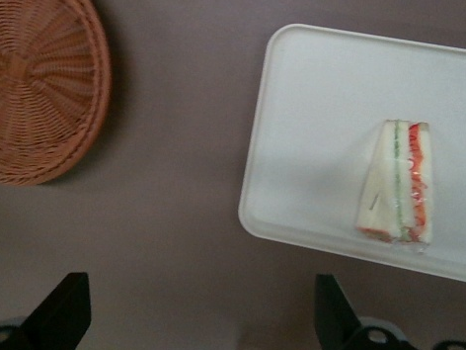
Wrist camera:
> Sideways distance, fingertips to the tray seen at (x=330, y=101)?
My estimate is 0.128 metres to the right.
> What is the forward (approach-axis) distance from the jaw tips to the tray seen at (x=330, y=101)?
0.303 metres along the approach axis.
